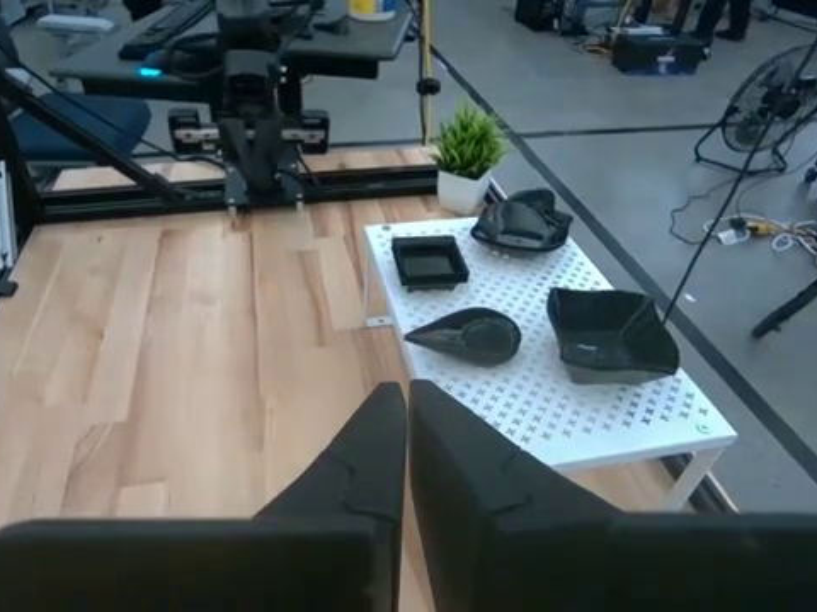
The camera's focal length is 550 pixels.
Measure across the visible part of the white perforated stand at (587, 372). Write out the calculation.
Physical span ≈ 38.4 cm
Endpoints: (368, 226), (715, 457)
Span in pixels = √((715 − 368)² + (457 − 226)²) = 417 px
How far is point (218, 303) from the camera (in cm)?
71.0
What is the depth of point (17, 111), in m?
0.811
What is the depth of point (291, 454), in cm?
54.3
